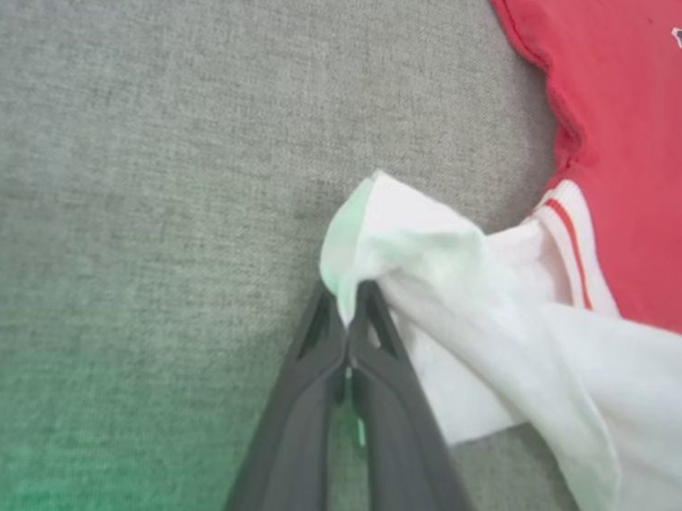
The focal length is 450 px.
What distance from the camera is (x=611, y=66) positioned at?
17.6 centimetres

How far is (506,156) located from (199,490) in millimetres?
119

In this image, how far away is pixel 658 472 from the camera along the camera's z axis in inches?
4.27

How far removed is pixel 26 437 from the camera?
0.076 meters

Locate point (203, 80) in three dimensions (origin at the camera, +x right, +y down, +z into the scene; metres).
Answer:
(-0.033, -0.043, 0.109)

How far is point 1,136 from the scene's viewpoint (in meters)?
0.090

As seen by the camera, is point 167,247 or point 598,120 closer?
point 167,247

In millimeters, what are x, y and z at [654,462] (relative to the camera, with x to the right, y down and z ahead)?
(79, 52, 108)

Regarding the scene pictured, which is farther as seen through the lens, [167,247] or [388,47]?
[388,47]

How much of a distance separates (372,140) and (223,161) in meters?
0.040

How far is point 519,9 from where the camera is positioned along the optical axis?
162 millimetres

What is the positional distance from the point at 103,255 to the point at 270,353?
0.038 m

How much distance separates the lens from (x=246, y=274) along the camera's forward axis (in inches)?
3.81

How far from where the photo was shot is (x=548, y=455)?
11.0cm

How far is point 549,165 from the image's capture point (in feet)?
0.467

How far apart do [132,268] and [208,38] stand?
2.51 inches

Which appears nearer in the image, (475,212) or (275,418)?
(275,418)
